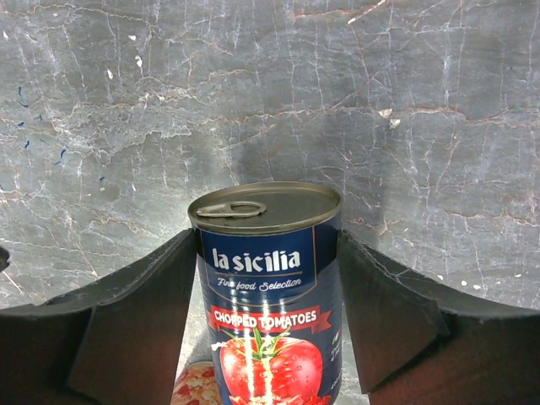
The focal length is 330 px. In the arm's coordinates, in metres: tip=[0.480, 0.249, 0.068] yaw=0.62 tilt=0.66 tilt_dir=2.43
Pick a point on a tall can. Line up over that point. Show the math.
Tall can: pixel (267, 235)
Spot straight below the gripper: (265, 240)
Gap right in the image ~ 0.004 m
Gap up in the image ~ 0.009 m
Image right, in the arm's axes = (cos(yaw), sin(yaw)) = (cos(0.62), sin(0.62)) = (0.814, 0.581)
Image up, in the arm's axes = (-sin(yaw), cos(yaw)) = (-0.581, 0.814)
Move = gap right * image right + gap up * image up = 0.004 * (0.814, 0.581) + 0.009 * (-0.581, 0.814) = (-0.002, 0.010) m
Goal = tip + move = (0.480, 0.249) + (-0.002, 0.010) = (0.478, 0.259) m
Distance to move = sqrt((-0.002)**2 + 0.010**2) = 0.010 m
Already lined up (within 0.02 m)? 0.010 < 0.02, so yes
